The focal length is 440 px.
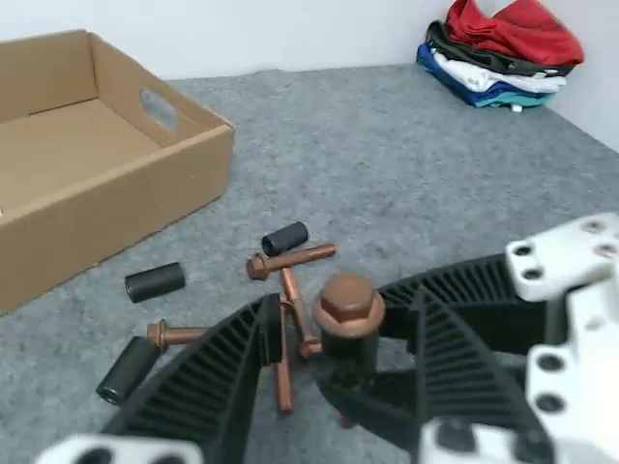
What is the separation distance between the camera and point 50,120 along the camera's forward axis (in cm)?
38.4

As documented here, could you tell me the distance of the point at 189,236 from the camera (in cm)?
32.9

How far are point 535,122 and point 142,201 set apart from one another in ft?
1.859

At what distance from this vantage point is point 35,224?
230mm

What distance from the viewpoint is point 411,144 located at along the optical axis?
19.76 inches

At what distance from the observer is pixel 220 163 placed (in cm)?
33.7

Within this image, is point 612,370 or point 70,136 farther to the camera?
point 70,136

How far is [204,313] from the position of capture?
285 millimetres

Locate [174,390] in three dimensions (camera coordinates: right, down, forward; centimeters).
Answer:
(-2.7, 3.2, 9.0)

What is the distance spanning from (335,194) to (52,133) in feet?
0.816

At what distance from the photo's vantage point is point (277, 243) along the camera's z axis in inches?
12.73

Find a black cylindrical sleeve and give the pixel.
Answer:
(347, 350)

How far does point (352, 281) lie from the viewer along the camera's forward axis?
0.126 m

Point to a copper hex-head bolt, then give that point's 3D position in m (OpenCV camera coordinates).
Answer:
(347, 301), at (0.011, 0.019, 0.122)

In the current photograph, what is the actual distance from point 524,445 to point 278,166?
1.192 ft

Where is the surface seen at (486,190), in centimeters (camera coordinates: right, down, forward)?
(19.0, -4.4, 46.7)

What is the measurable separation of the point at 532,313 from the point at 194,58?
18.59 inches

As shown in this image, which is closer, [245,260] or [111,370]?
[111,370]

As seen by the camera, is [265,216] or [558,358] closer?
[558,358]
